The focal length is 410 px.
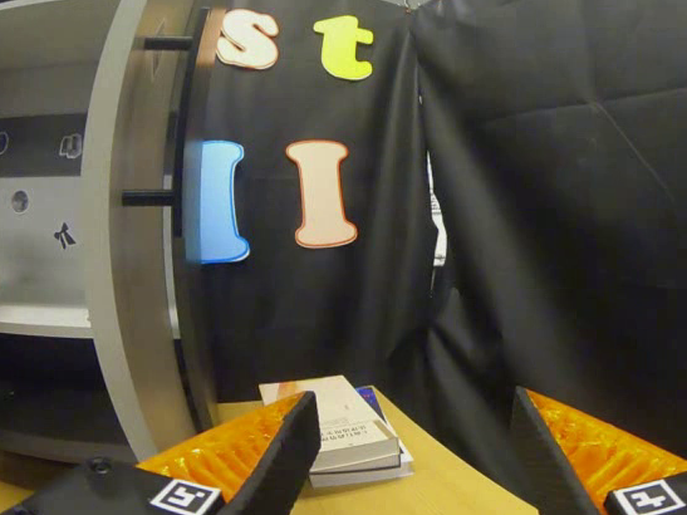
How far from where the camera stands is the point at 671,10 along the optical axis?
383mm

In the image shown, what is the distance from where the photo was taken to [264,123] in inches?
33.92

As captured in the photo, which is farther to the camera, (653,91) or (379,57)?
(379,57)

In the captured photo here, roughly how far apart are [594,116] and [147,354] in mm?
762

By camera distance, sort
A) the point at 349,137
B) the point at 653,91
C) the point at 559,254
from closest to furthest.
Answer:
the point at 653,91 < the point at 559,254 < the point at 349,137

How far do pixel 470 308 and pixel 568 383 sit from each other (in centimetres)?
33.0

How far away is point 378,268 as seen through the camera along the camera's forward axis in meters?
0.984

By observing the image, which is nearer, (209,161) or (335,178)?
(209,161)

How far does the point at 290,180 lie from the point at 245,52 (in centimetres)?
38.8

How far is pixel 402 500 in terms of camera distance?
19.10 inches

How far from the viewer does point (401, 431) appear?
69.0 cm

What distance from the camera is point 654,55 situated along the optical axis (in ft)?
1.445

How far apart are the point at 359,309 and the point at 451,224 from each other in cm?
33.1

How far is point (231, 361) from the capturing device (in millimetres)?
826

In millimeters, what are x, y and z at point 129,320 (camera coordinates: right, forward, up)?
(-119, 195, -41)

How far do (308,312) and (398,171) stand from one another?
0.462m

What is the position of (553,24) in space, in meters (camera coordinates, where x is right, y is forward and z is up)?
(0.422, 0.620, 0.561)

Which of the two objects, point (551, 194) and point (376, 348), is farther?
point (376, 348)

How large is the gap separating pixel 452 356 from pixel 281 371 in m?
0.435

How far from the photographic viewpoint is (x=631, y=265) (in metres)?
0.545

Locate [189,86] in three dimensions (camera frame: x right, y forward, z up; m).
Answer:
(-0.087, 0.184, 0.100)

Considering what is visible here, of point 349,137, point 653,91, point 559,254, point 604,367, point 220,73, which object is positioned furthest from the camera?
point 349,137

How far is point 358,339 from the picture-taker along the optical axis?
0.956 meters
